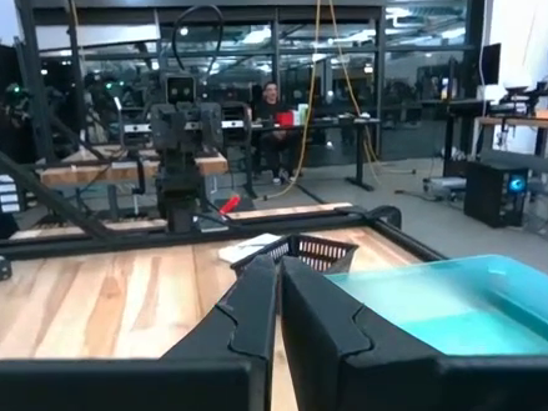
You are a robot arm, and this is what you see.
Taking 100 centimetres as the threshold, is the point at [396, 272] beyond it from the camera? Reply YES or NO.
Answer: NO.
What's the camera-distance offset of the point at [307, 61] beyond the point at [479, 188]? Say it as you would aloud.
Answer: One hundred fifty-four centimetres.
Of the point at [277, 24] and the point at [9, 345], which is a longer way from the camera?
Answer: The point at [277, 24].
